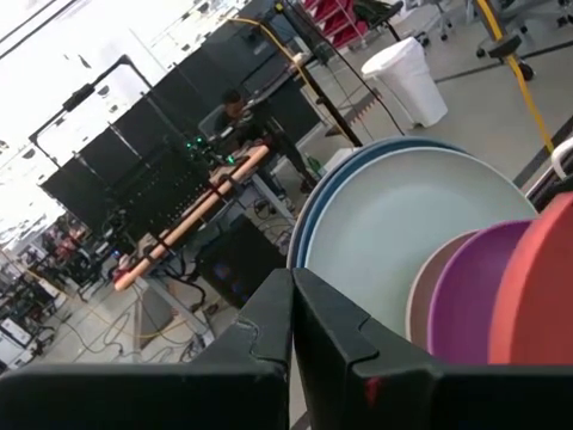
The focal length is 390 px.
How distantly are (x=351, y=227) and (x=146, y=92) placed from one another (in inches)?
104.57

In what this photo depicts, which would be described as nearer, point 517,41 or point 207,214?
point 517,41

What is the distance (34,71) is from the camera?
2.674 m

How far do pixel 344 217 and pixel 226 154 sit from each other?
242.1 centimetres

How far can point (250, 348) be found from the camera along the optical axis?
0.062m

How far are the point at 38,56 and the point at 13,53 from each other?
165 mm

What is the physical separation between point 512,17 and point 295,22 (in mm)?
1411

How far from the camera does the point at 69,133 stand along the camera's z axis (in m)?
2.681

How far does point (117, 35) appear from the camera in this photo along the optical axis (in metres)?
2.779

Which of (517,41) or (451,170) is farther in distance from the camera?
(517,41)

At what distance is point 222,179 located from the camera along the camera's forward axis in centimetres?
232.8

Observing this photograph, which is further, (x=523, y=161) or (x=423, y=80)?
(x=423, y=80)

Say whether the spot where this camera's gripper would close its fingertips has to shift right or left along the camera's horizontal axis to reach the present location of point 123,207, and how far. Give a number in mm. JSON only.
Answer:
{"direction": "left", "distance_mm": 934}

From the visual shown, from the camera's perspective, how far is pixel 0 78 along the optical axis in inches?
103.46

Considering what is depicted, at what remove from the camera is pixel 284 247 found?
289.3 centimetres

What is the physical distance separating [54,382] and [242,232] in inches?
98.09

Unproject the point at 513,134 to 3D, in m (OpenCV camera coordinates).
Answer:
(1.301, -0.462, 2.300)

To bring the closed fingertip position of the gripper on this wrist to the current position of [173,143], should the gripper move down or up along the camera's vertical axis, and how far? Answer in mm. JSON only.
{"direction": "up", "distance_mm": 433}

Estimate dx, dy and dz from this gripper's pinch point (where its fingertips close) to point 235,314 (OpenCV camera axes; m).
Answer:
(-0.364, 0.684, 2.601)

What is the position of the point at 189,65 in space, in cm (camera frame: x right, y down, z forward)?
(-66.2, -101.6, 258.9)

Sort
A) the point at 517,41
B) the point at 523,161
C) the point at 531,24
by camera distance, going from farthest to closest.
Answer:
the point at 531,24, the point at 523,161, the point at 517,41

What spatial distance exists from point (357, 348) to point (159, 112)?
2.738 metres

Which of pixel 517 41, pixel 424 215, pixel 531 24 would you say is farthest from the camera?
pixel 531 24

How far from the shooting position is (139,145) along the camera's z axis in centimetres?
256.1

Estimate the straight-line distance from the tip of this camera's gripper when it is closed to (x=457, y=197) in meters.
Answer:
0.342

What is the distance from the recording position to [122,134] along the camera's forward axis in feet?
8.331

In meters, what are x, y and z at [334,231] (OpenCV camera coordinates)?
(0.045, 0.015, 0.373)
